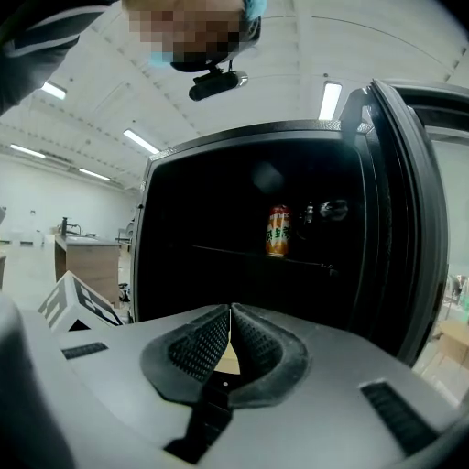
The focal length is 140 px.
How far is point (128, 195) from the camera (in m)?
4.895
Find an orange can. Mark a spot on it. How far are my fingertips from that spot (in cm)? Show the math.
Where the fingertips would meet: pixel (222, 296), depth ≈ 10.7 cm
Orange can: pixel (278, 222), depth ≈ 31.8 cm
Ahead = object depth - fingertip depth = 31.8 - 10.7 = 21.1 cm
Right of the fingertips ≈ 11.9 cm
Down from the fingertips ≈ -7.3 cm
Straight-line distance = √(ahead² + right² + down²) = √(21.1² + 11.9² + (-7.3)²) = 25.3 cm
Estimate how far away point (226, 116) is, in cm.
211.8
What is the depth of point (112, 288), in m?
1.093
